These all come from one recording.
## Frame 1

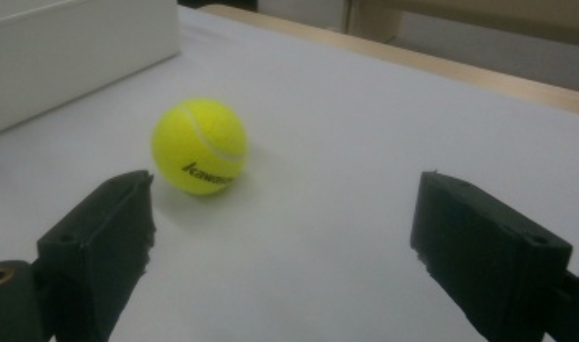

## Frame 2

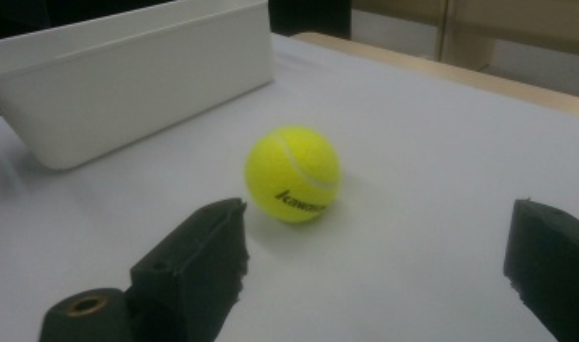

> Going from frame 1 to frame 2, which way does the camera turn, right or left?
Left
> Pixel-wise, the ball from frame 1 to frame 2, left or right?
Right
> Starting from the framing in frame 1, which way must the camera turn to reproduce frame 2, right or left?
Left
